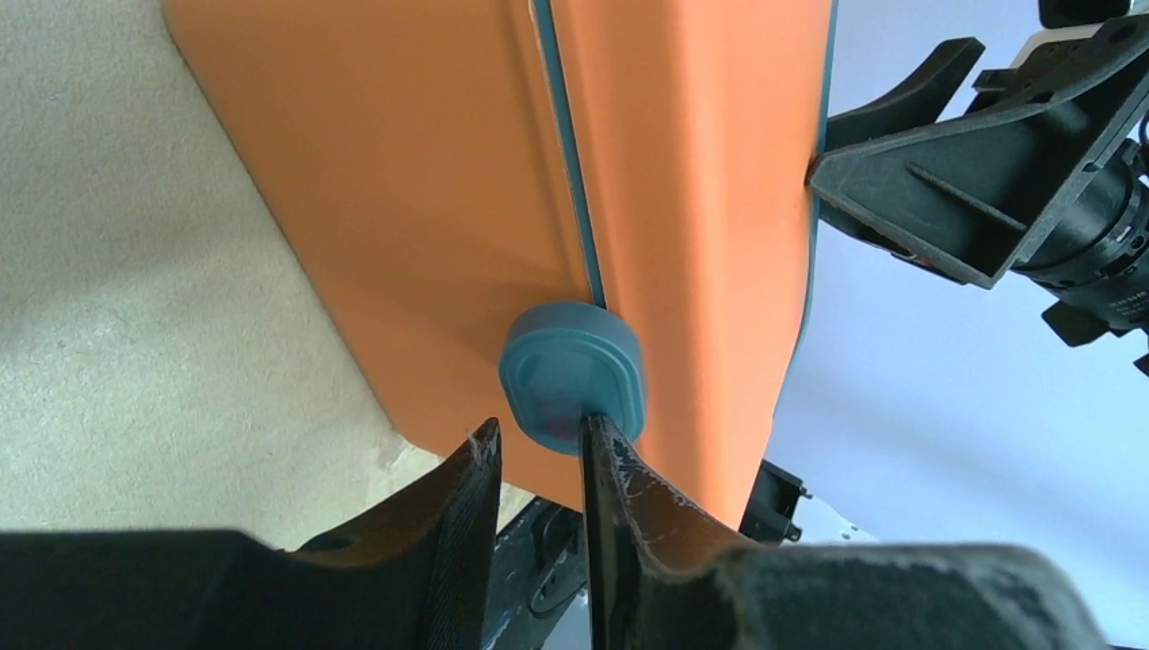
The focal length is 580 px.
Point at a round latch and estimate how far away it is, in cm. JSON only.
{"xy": [569, 370], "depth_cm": 14.7}
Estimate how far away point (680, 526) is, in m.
0.08
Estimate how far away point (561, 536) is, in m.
0.42
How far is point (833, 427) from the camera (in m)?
0.69
